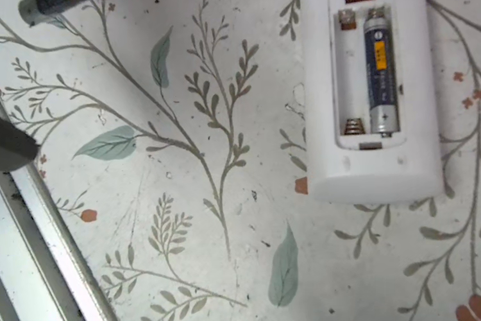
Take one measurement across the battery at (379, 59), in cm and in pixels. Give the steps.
Real span ≈ 4.7 cm
Edge pixels: (376, 7), (385, 135)
Span in pixels = sqrt((385 - 376)^2 + (135 - 7)^2) = 128 px
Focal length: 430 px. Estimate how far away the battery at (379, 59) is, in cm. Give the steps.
Distance from the camera = focal length * real span / span in pixels = 430 * 4.7 / 128 = 15.8 cm
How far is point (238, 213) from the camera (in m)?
0.19
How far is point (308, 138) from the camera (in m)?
0.17
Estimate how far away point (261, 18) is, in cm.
19.9
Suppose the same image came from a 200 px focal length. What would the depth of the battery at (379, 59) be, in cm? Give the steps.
Distance from the camera = focal length * real span / span in pixels = 200 * 4.7 / 128 = 7.3 cm
